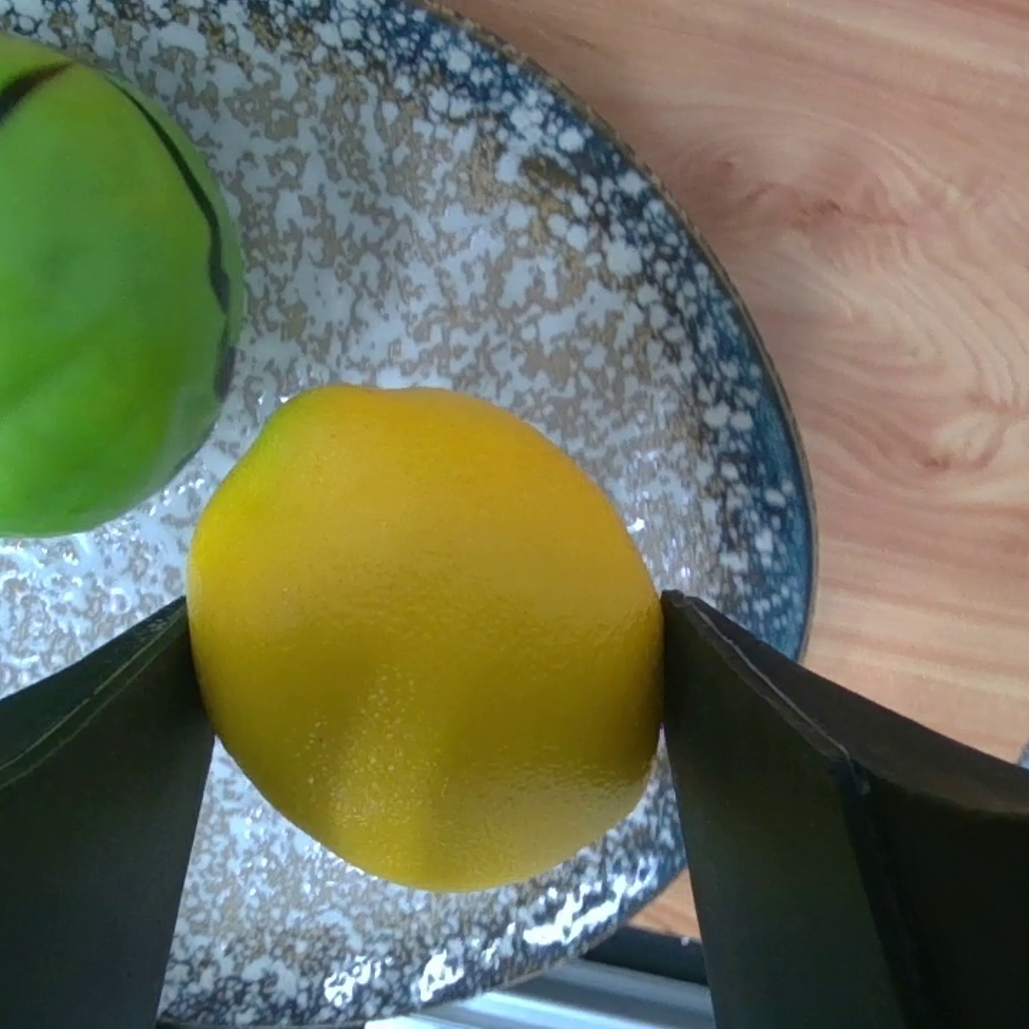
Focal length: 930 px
1. Does a 120 millimetres opening suffice to grasp the glossy yellow lemon located at (422,623) across its width? Answer yes or no.
yes
2. Estimate the distance from the camera to the speckled plate located at (541,256). Reply in plain English.
The speckled plate located at (541,256) lies at roughly 184 millimetres from the camera.
3. Tell me the distance from the camera to the glossy yellow lemon located at (422,623). Reply in plain English.
In camera coordinates, the glossy yellow lemon located at (422,623) has a depth of 116 millimetres.
